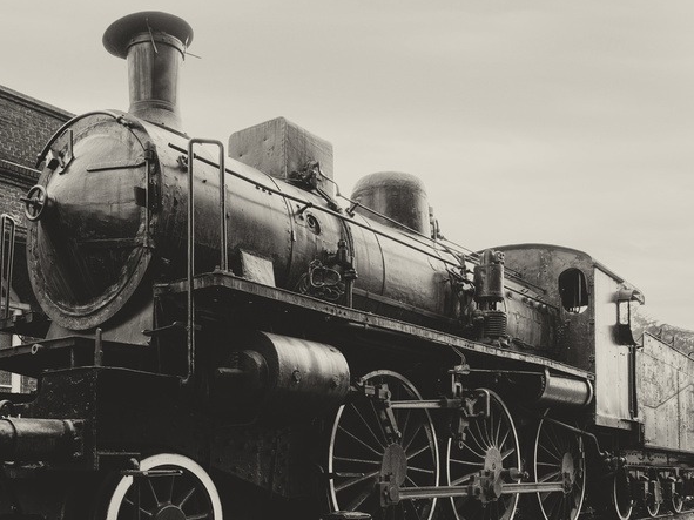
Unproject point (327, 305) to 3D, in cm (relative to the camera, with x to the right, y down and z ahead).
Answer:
(-14, 31, 564)

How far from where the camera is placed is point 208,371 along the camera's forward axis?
5.16 m

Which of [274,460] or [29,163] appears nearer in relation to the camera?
[274,460]

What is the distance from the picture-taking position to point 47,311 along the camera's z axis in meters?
5.79

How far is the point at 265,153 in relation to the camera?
7148mm

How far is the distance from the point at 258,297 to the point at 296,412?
0.77m

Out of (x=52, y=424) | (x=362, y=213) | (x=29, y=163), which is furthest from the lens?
(x=29, y=163)

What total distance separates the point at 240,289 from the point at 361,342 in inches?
73.3

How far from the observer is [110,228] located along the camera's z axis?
5.39 meters

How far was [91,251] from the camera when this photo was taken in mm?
5458

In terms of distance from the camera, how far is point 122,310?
529 cm

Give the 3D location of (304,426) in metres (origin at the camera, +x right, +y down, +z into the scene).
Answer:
(-0.31, 1.21, 6.06)

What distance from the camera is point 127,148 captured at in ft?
18.0

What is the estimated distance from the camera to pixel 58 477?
4747mm

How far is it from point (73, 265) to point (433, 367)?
135 inches

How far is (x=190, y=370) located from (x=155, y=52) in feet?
9.17

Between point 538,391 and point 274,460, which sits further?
point 538,391

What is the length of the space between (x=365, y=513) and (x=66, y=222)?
121 inches

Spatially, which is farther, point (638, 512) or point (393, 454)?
point (638, 512)

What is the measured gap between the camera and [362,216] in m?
7.72

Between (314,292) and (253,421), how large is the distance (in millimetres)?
1264

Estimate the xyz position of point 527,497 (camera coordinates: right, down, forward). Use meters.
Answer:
(2.08, 2.73, 9.74)

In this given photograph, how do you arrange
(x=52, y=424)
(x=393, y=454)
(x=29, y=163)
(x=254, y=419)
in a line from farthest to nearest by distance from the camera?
1. (x=29, y=163)
2. (x=393, y=454)
3. (x=254, y=419)
4. (x=52, y=424)
